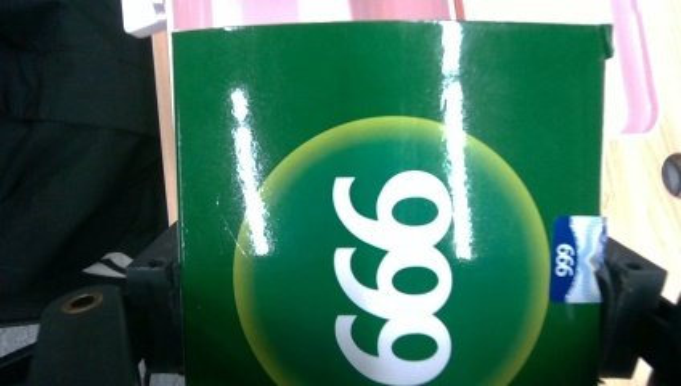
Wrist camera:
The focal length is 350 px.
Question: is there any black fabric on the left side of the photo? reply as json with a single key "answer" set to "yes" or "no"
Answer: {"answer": "yes"}

Question: In terms of distance to the camera, which is greater: the spot at (551, 82) or the spot at (156, 123)? Return JSON.
Answer: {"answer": "spot at (156, 123)"}

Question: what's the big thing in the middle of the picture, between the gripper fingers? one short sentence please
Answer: it's a green box with 999 printed on it in white.

Question: How much further away from here is the spot at (154, 45) than the spot at (424, 303) in millimeters? Return JSON.
Answer: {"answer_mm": 242}

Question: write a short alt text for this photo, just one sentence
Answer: a shiny green box marked 999 sits between black gripper fingers, with something pink behind it.

Question: Tell me the distance between the camera and the green box at (386, 200). [millimeters] Return JSON.
Answer: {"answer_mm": 57}

